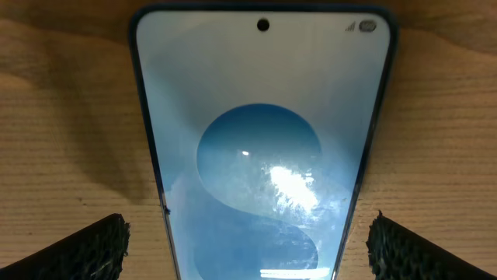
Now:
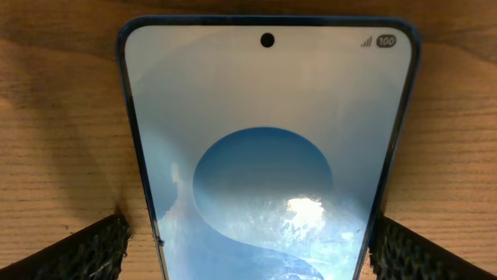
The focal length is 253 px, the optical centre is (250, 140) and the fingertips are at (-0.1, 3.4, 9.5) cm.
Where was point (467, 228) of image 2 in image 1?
[442, 198]
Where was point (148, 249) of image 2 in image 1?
[155, 219]
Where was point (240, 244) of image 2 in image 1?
[238, 212]
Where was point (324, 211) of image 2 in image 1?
[314, 181]
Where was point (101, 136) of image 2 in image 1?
[113, 114]
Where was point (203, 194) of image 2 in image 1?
[205, 167]
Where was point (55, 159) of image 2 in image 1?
[70, 136]
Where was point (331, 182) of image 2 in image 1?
[320, 154]
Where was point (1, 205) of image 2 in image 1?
[21, 179]
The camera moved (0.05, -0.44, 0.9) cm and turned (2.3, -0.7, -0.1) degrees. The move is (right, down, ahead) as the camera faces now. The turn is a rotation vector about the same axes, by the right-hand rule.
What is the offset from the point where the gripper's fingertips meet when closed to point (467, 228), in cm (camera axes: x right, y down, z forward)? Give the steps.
Match in image 1: (442, 198)
Lens distortion: small
Without the rotation = (442, 198) rotated by (-2.3, 0.7, 0.1) degrees = (449, 210)
Parallax in x = 449 - 467 = -18 px
Pixels from centre = 449 - 250 = 199 px
Depth = (focal length * move right - pixels from centre * move ahead) / parallax = (253 * 0.05 - 199 * 0.9) / (-18) = (12.65 - 179.1) / (-18) = -166.45 / (-18) = 9.2 cm
Right of the camera = (x - centre x) * depth / focal length = (467 - 250) * 9.2 / 253 = 7.9 cm
Down from the camera = (y - centre y) * depth / focal length = (228 - 140) * 9.2 / 253 = 3.2 cm
From the fingertips = (right, down, depth) - fingertips = (7.9, 3.2, 9.2) - (-0.1, 3.4, 9.5) = (8.0, -0.2, -0.3) cm
Is that point where the fingertips would close? no
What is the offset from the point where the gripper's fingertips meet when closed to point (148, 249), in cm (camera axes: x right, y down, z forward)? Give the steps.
Match in image 1: (155, 219)
Lens distortion: small
Without the rotation = (155, 219) rotated by (-2.3, 0.7, 0.1) degrees = (157, 230)
Parallax in y = 230 - 249 = -19 px
Pixels from centre = 230 - 140 = 90 px
Depth = (focal length * move down - pixels from centre * move ahead) / parallax = (253 * (-0.44) - 90 * 0.9) / (-19) = (-111.32 - 81) / (-19) = -192.32 / (-19) = 10.1 cm
Right of the camera = (x - centre x) * depth / focal length = (148 - 250) * 10.1 / 253 = -4.1 cm
Down from the camera = (y - centre y) * depth / focal length = (249 - 140) * 10.1 / 253 = 4.4 cm
From the fingertips = (right, down, depth) - fingertips = (-4.1, 4.4, 10.1) - (-0.1, 3.4, 9.5) = (-4.0, 1.0, 0.6) cm
Is that point where the fingertips would close? maybe
